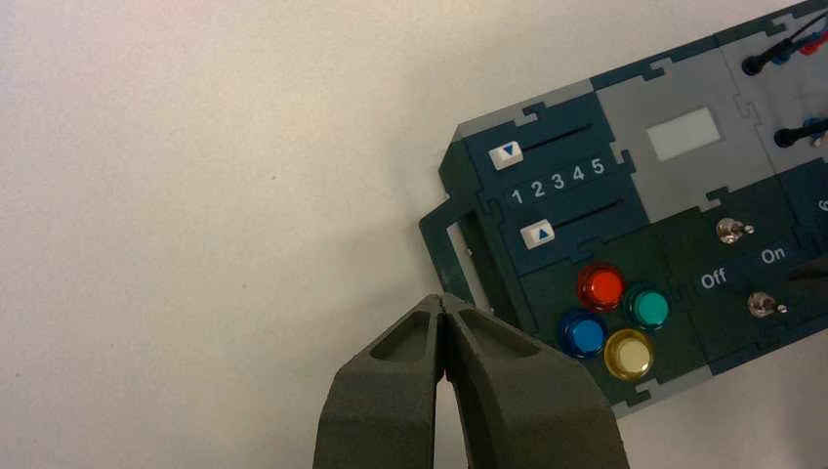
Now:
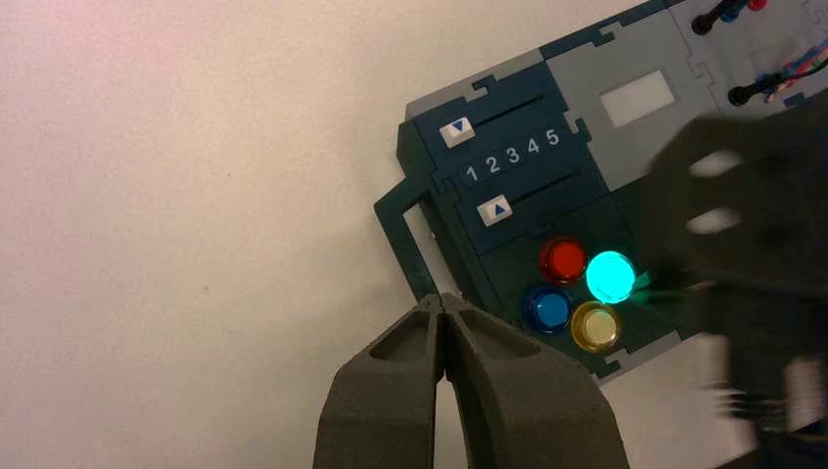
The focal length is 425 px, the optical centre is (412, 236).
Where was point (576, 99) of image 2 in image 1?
[623, 130]
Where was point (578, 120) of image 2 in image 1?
[624, 151]
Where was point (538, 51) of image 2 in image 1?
[589, 81]
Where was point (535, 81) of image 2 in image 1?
[584, 111]
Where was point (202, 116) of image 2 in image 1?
[254, 120]
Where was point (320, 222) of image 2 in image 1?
[360, 230]
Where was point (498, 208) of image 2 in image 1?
[542, 232]
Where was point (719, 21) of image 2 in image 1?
[770, 63]
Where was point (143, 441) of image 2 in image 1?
[174, 430]
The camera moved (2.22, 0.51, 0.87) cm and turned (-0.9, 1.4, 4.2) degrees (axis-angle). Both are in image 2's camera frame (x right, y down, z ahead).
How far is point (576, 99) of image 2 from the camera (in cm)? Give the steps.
In image 1: (623, 130)
Lens distortion: small
Corrected for the turn = (623, 130) rotated by (0.9, -1.4, -4.2) degrees = (603, 109)
Disparity in x = 603 - 576 = 27 px
Pixels from centre = 603 - 412 = 191 px
Depth = (focal length * move right - pixels from centre * move ahead) / disparity = (425 * 2.22 - 191 * 0.87) / 27 = (943.5 - 166.17) / 27 = 777.33 / 27 = 28.8 cm
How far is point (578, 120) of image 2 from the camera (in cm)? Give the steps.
In image 1: (624, 151)
Lens distortion: small
Corrected for the turn = (624, 151) rotated by (0.9, -1.4, -4.2) degrees = (605, 130)
Disparity in x = 605 - 578 = 27 px
Pixels from centre = 605 - 412 = 193 px
Depth = (focal length * move right - pixels from centre * move ahead) / disparity = (425 * 2.22 - 193 * 0.87) / 27 = (943.5 - 167.91) / 27 = 775.59 / 27 = 28.7 cm
